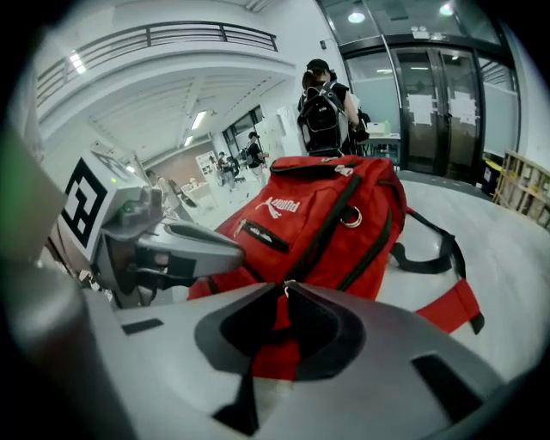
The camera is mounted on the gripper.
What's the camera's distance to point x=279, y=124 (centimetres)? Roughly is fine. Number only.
265
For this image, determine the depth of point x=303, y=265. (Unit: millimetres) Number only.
162
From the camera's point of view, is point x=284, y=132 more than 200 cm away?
Yep
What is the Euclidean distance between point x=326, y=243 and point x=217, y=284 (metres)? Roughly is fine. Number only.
0.18
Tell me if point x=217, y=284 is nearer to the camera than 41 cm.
Yep
